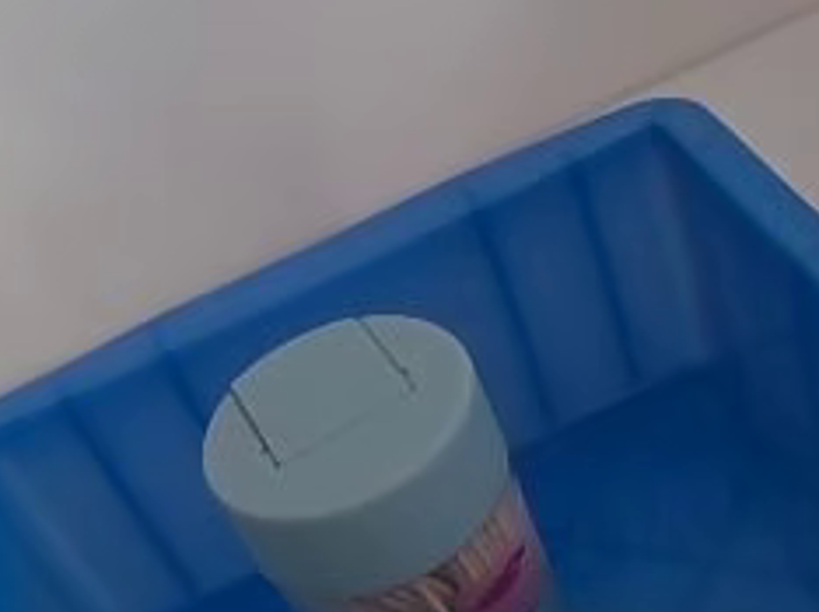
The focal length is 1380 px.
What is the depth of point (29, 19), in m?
0.357
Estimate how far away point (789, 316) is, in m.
0.264
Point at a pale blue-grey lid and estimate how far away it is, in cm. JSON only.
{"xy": [351, 452], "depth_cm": 20.5}
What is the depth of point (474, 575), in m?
0.217
